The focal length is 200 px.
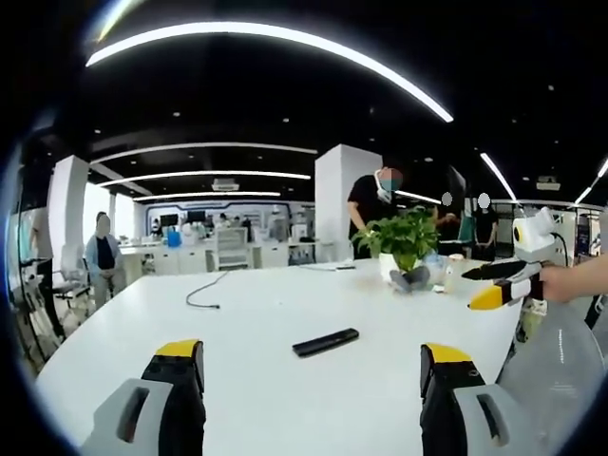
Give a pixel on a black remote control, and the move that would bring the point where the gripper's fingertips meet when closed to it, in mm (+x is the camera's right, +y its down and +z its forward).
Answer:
(326,342), offset (27, 149, 258)

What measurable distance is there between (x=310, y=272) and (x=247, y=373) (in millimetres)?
817

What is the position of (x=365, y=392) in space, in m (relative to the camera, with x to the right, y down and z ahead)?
(0.078, 0.225, 0.241)

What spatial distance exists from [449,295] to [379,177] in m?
1.240

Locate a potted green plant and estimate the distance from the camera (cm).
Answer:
[407, 249], 73.8 cm

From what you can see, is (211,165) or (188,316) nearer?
(188,316)

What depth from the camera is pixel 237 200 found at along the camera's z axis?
4649 mm

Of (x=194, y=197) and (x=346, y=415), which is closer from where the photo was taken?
(x=346, y=415)

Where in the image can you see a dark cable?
(191, 294)

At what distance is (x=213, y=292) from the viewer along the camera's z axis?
0.707 meters

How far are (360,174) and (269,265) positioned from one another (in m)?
2.200

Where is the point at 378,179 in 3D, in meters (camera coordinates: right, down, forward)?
(0.545, -0.569, 1.587)

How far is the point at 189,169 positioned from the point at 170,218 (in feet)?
4.181

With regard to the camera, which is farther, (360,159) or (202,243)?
(360,159)

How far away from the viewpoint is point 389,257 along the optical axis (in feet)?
2.643

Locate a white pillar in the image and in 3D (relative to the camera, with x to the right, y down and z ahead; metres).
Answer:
[332, 204], at (0.323, -0.721, 3.475)

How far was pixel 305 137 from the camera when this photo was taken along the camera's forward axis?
301.3 centimetres

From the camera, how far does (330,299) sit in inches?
26.19

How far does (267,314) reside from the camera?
1.772ft

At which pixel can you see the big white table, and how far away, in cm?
(266,313), 54.5 cm

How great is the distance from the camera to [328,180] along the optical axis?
11.694 ft

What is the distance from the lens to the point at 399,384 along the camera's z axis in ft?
0.811
